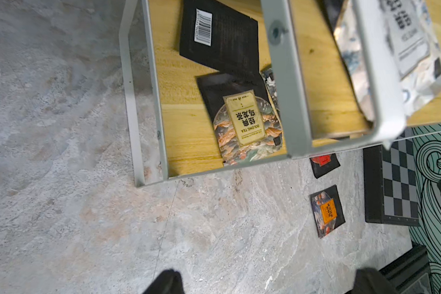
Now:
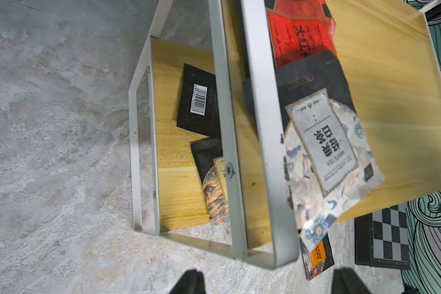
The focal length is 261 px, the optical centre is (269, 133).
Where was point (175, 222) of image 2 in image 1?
[185, 165]
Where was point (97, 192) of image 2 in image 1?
[92, 147]
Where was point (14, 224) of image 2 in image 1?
[0, 180]
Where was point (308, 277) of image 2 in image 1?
[319, 235]
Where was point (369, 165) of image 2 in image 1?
[438, 60]
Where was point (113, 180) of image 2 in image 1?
[108, 133]
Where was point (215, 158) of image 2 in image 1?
[225, 95]
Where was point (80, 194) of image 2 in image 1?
[73, 149]
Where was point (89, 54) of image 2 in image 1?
out of view
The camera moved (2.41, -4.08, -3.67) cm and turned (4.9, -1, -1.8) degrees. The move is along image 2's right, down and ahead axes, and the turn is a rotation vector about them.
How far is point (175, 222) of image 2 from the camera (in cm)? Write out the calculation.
Match in image 1: (185, 165)
Lens distortion: small, but non-square pixels can throw off triangulation
Estimated depth ≈ 26.5 cm
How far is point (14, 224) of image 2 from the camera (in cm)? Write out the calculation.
Match in image 1: (0, 180)
Lens distortion: small, but non-square pixels can throw off triangulation
Estimated depth ≈ 31.1 cm
